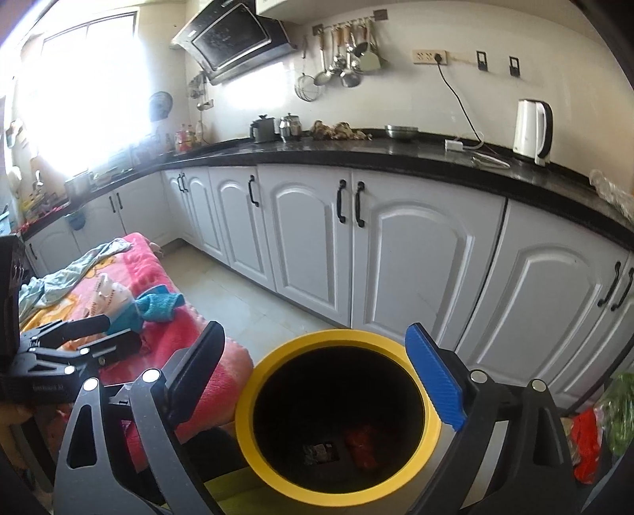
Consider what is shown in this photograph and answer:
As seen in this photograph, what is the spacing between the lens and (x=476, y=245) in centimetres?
46.7

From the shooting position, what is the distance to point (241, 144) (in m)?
1.362

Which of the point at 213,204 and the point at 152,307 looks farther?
the point at 213,204

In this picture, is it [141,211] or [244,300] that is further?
[141,211]

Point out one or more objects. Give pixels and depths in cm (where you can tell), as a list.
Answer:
- pale green cloth (71,277)
- black counter (356,152): 54.2 cm
- red wrapper (363,445): 37.0 cm
- bin (337,415): 41.9 cm
- white kettle (532,131)
- small dark packet (321,452): 37.8 cm

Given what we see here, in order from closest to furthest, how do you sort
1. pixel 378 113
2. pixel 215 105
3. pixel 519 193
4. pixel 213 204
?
1. pixel 519 193
2. pixel 378 113
3. pixel 213 204
4. pixel 215 105

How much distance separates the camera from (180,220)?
161.5 cm

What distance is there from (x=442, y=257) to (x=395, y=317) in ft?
0.903

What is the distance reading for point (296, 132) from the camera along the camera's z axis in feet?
3.411

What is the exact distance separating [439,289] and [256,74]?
1636mm

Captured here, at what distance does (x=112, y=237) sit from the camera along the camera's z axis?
1313 millimetres

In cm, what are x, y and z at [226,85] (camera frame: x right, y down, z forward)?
(-69.4, -136.6, 144.4)

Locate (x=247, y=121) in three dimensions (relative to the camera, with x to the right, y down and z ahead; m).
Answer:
(-0.484, -0.997, 1.492)

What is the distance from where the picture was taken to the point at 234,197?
100.5cm

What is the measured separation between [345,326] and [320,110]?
109.2 centimetres

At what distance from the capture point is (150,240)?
1594mm

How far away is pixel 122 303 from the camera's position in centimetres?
29.3

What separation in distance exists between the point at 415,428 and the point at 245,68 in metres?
1.898
